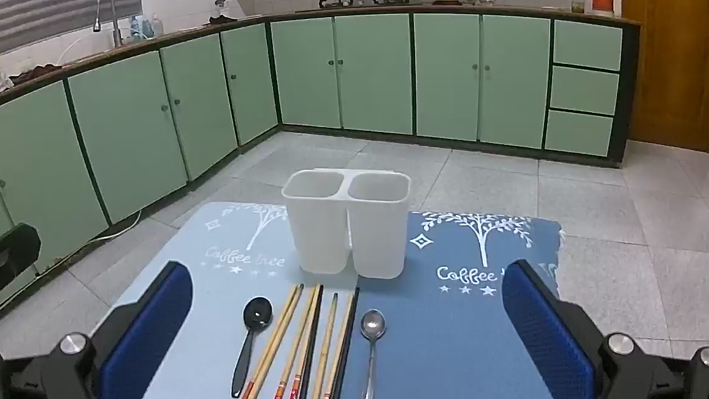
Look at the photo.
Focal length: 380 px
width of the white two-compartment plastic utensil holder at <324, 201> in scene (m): 0.142
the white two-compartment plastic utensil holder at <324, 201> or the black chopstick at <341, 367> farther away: white two-compartment plastic utensil holder
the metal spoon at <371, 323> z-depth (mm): 392
